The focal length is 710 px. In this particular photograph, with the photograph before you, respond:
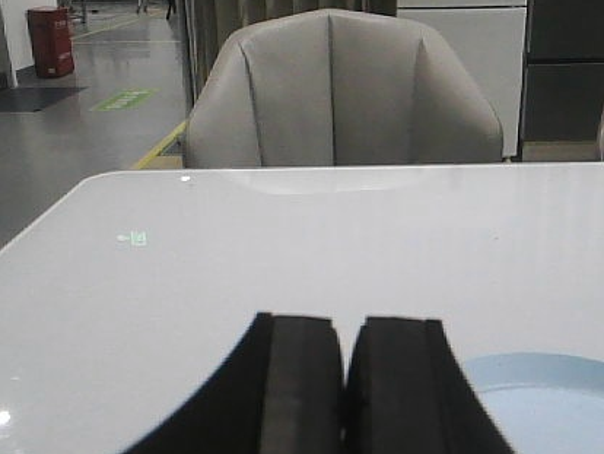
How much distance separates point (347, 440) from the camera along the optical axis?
0.299ft

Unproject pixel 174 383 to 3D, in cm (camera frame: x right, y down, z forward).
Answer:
(-8.3, 10.2, 48.1)

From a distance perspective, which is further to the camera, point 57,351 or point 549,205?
point 549,205

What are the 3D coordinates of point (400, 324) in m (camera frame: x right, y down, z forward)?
(0.015, 0.015, 0.109)

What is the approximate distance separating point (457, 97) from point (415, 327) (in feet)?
3.31

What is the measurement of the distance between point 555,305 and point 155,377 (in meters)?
0.30

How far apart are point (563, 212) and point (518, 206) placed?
0.156 feet

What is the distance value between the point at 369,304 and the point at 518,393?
0.15 m

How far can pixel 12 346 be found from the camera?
1.775 ft

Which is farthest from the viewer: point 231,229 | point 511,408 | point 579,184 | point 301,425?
point 579,184

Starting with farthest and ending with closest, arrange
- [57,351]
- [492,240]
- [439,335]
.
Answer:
[492,240] → [57,351] → [439,335]

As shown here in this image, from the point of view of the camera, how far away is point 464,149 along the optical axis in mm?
1067

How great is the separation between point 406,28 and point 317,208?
48.4 centimetres

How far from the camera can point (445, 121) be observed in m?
1.08

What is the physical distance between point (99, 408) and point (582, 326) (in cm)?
33.7

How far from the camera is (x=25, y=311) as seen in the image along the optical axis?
59.3 centimetres

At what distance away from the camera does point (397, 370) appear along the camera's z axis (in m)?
0.10

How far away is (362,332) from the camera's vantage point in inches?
4.28

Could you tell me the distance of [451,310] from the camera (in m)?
0.55

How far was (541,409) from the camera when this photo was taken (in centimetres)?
42.8

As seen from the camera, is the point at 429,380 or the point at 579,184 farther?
the point at 579,184

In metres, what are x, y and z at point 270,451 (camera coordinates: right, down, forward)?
(-0.003, 0.025, 0.081)
